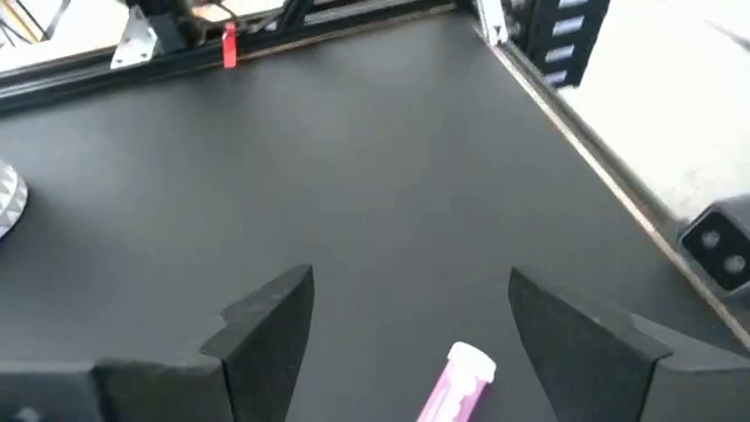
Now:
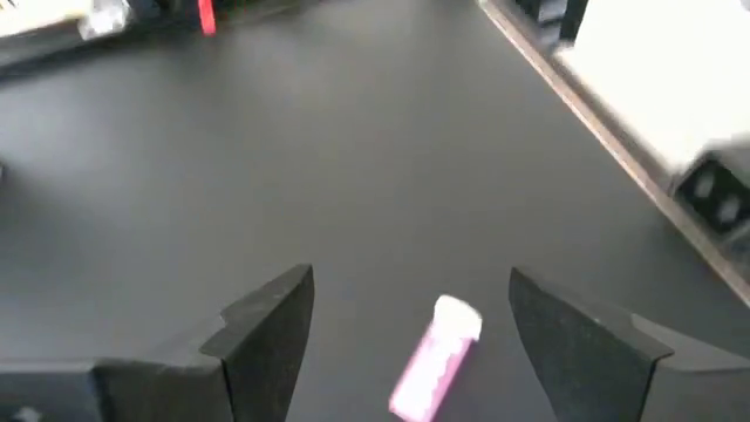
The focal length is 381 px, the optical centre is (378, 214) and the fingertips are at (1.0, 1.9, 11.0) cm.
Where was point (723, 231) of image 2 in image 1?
[728, 286]
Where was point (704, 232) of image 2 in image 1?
[710, 284]
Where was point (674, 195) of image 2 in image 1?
[680, 243]
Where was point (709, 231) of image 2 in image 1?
[715, 283]
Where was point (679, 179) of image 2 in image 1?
[685, 229]
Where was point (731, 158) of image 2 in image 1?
[735, 214]
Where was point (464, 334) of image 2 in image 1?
[478, 375]
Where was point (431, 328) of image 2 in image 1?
[447, 372]
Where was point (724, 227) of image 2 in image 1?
[729, 283]
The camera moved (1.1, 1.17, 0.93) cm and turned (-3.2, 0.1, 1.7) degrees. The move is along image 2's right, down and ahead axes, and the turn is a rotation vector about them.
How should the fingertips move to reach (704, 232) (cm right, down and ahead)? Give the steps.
Match in image 1: (710, 284)
Lens distortion: small, but the parallax is too slight for a reliable depth
Estimated depth ~ 22.5 cm
Right of the camera ~ 19.6 cm
Down from the camera ~ 1.1 cm
From the fingertips = (right, down, depth) - fingertips = (19.6, 1.1, 22.5) - (1.0, 1.9, 11.0) = (18.6, -0.8, 11.5) cm
Between the fingers? no
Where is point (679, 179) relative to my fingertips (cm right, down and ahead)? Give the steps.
Match in image 1: (685, 229)
Lens distortion: small
Without the rotation = (685, 229) rotated by (3.2, -0.1, -1.7) degrees = (684, 199)
Shift in y = 199 - 179 = 20 px
Pixels from centre = 199 - 214 = -15 px
Depth = (focal length * move down - pixels from centre * move ahead) / shift = (381 * 1.17 - (-15) * 0.93) / 20 = (445.77 - (-13.95)) / 20 = 459.72 / 20 = 23.0 cm
Right of the camera ~ 18.4 cm
Down from the camera ~ -2.1 cm
From the fingertips = (right, down, depth) - fingertips = (18.4, -2.1, 23.0) - (1.0, 1.9, 11.0) = (17.4, -4.0, 12.0) cm
Between the fingers? no
